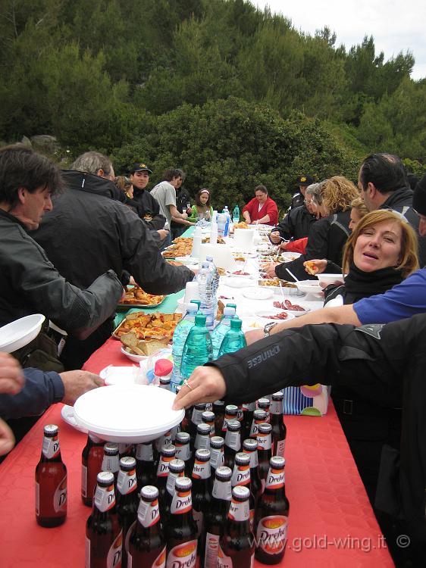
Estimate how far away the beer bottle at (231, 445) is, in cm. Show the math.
Endpoints: (231, 420), (231, 470)
Real span ≈ 12.5 cm
Span in pixels = 470 − 420 = 50 px
Focal length ≈ 480 px
Depth = focal length × real span ÷ span in pixels = 480 × 12.5 ÷ 50 = 120.0 cm
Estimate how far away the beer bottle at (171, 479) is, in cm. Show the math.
Endpoints: (177, 458), (164, 523)
Real span ≈ 14.0 cm
Span in pixels = √((177 − 164)² + (523 − 458)²) = 66 px
Depth = focal length × real span ÷ span in pixels = 480 × 14.0 ÷ 66 = 101.8 cm
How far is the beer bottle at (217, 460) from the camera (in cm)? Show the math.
Endpoints: (213, 436), (213, 479)
Real span ≈ 10.3 cm
Span in pixels = 479 − 436 = 43 px
Depth = focal length × real span ÷ span in pixels = 480 × 10.3 ÷ 43 = 115.0 cm
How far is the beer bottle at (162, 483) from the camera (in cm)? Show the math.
Endpoints: (171, 444), (162, 517)
Real span ≈ 17.1 cm
Span in pixels = √((171 − 162)² + (517 − 444)²) = 74 px
Depth = focal length × real span ÷ span in pixels = 480 × 17.1 ÷ 74 = 110.9 cm
